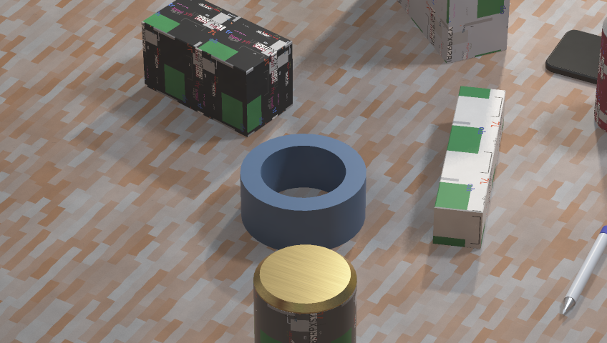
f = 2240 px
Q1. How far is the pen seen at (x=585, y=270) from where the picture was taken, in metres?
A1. Its depth is about 1.94 m.

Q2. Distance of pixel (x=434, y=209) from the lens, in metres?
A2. Estimated at 2.02 m.

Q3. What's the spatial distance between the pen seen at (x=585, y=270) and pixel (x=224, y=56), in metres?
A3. 0.40 m or so.

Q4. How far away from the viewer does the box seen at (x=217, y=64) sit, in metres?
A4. It's 2.09 m away.

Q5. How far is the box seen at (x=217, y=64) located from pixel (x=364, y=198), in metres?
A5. Best guess: 0.20 m.

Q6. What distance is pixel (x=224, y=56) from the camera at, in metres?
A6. I'd estimate 2.08 m.

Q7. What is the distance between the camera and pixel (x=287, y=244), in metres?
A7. Roughly 1.97 m.

